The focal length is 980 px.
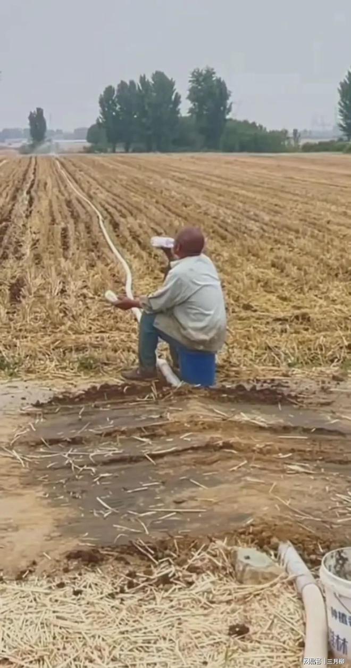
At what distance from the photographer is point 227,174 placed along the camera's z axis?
36.5 metres

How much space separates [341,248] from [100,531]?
32.0 feet

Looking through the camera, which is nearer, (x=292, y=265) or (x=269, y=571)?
(x=269, y=571)

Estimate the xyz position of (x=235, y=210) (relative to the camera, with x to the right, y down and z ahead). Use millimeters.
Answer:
(1274, -2598, 20594)

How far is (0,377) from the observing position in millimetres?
7395

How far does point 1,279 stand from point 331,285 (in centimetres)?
384

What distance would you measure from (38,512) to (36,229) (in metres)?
12.2

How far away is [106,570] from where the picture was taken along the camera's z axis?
4336 mm

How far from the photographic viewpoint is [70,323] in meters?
8.98

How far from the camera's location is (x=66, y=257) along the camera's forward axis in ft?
44.1

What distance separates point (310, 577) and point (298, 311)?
5529 mm

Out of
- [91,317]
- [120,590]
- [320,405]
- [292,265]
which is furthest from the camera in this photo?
[292,265]

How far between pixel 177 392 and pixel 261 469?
1.40m

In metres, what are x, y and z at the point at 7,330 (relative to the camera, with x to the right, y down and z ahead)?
(-1.51, -0.03, 8.77)

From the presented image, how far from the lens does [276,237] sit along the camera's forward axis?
51.0 ft

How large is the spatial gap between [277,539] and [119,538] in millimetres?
742

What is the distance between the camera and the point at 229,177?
1353 inches

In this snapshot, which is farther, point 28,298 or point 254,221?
point 254,221

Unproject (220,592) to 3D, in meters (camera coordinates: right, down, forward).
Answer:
(0.19, 1.09, 4.12)

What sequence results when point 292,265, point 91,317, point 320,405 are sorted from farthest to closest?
1. point 292,265
2. point 91,317
3. point 320,405

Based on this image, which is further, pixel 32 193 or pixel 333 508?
pixel 32 193

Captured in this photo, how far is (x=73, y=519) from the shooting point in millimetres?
4852

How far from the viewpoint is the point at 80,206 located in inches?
844
